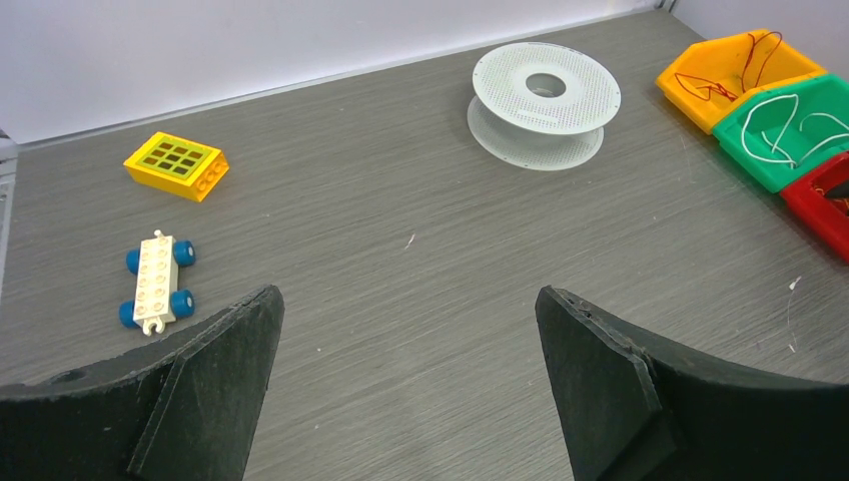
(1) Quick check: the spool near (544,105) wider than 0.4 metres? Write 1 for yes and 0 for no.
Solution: 0
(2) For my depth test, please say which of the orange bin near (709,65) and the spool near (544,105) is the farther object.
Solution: orange bin
